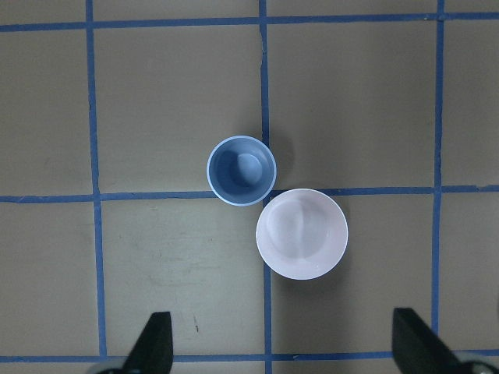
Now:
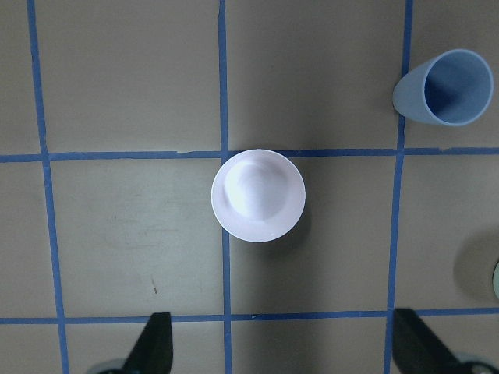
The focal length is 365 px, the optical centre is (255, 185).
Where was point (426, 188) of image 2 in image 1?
[465, 225]
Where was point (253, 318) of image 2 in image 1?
[295, 358]
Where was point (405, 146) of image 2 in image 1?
[442, 184]
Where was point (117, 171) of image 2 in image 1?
[164, 210]
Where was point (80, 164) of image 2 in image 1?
[129, 203]
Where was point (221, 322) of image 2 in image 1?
[262, 362]
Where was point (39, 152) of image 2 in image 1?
[91, 193]
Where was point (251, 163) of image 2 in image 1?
[293, 201]
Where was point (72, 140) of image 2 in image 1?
[123, 181]
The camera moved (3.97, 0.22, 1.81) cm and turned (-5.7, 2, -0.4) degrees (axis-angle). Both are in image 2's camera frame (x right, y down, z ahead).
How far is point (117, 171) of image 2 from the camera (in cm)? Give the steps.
Match in image 1: (164, 210)
Lens distortion: small
Without the rotation = (164, 210) rotated by (5.7, -2, 0.4) degrees = (150, 173)
Disparity in x = 150 - 117 = 33 px
Pixels from centre = 150 - 255 = -105 px
Depth = (focal length · move right - pixels from centre · move ahead) / disparity = (365 · 3.97 - (-105) · 1.81) / 33 = (1449.05 - (-190.05)) / 33 = 1639.1 / 33 = 49.7 cm
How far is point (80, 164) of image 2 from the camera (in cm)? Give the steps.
Match in image 1: (129, 203)
Lens distortion: small
Without the rotation = (129, 203) rotated by (5.7, -2, 0.4) degrees = (115, 166)
Disparity in x = 115 - 80 = 35 px
Pixels from centre = 115 - 255 = -140 px
Depth = (focal length · move right - pixels from centre · move ahead) / disparity = (365 · 3.97 - (-140) · 1.81) / 35 = (1449.05 - (-253.4)) / 35 = 1702.45 / 35 = 48.6 cm
